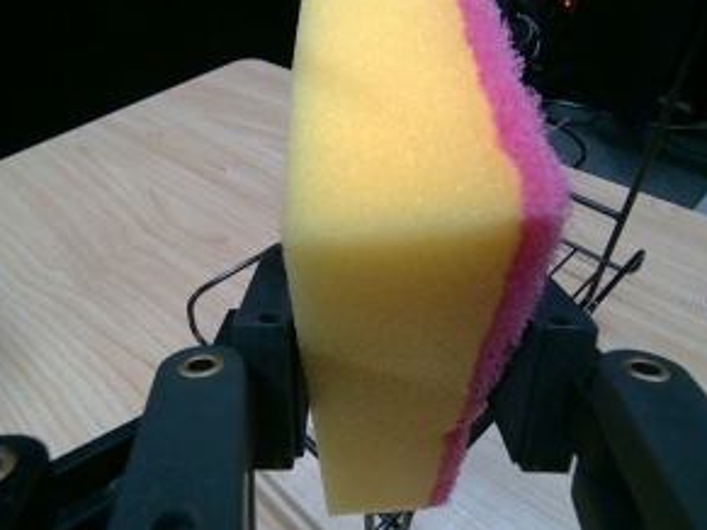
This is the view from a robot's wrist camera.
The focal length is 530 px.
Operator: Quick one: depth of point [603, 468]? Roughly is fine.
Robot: 7cm.
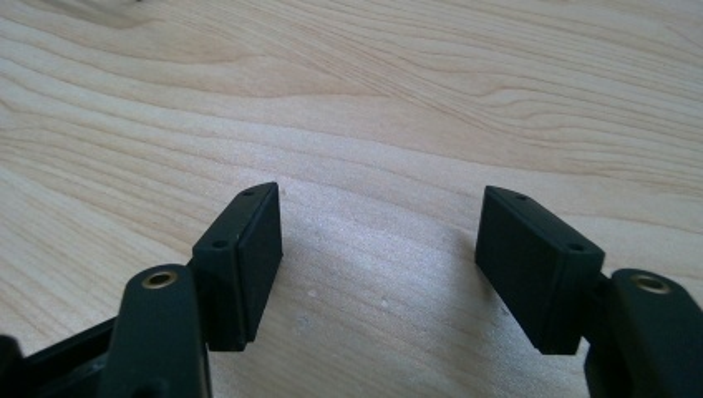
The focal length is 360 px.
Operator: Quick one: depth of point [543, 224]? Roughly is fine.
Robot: 7cm.
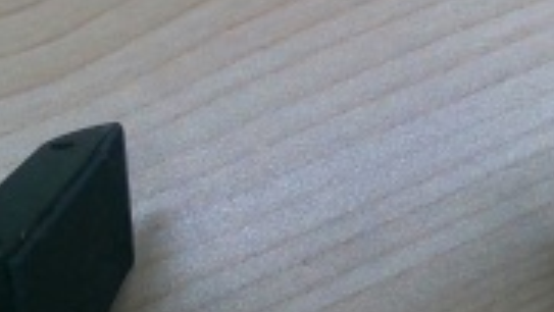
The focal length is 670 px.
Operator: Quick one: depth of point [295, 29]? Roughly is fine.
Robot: 13cm.
